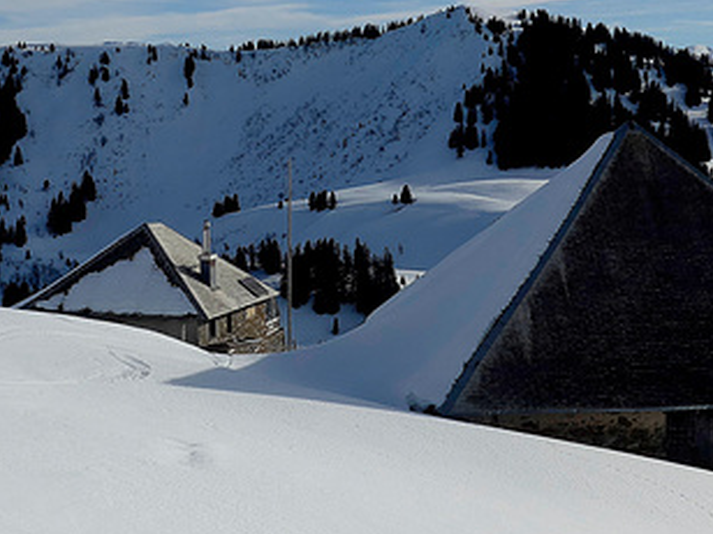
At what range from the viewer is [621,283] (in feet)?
61.6

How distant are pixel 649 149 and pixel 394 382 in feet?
21.8

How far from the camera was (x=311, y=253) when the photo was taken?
51.7 meters

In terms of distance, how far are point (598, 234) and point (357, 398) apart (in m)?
5.43

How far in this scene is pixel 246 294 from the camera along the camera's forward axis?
3994cm

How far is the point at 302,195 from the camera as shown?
7815 centimetres

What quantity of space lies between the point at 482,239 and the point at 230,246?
1570 inches

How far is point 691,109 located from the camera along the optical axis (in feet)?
253

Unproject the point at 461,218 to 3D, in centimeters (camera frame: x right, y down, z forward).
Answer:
(598, -287, 5876)

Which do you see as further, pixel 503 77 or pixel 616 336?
pixel 503 77

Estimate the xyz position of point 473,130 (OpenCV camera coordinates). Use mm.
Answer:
(8832, -10650, 77971)

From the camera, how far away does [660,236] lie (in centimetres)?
1928

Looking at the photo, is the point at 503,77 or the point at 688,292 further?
the point at 503,77

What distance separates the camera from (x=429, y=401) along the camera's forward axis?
17.6 m

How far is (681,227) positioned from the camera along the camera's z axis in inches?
764

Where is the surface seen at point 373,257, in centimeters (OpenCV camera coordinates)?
(83, -52, 5431)

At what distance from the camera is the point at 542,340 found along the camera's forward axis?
58.8 feet

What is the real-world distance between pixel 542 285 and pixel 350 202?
1884 inches

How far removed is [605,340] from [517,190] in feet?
158

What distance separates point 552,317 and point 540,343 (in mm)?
561
